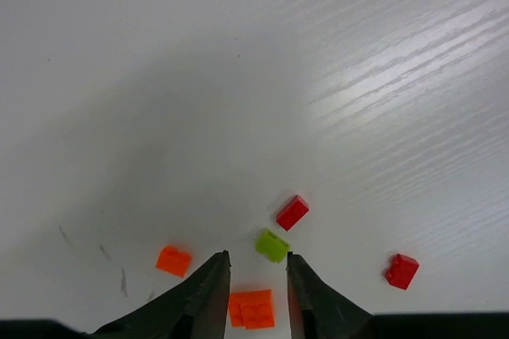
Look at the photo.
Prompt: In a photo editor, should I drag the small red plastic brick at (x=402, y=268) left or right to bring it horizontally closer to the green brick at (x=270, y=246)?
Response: left

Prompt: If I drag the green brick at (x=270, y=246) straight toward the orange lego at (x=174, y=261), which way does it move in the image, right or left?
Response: left

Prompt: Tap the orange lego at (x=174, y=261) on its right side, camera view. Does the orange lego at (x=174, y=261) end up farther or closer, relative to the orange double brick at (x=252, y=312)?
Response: farther

